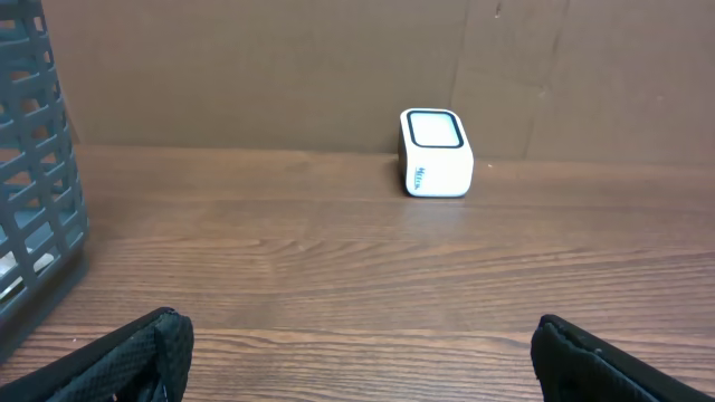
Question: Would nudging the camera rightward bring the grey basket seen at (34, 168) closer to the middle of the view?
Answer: No

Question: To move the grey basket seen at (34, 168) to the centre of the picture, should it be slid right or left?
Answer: Right

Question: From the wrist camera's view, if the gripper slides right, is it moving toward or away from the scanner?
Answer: Toward

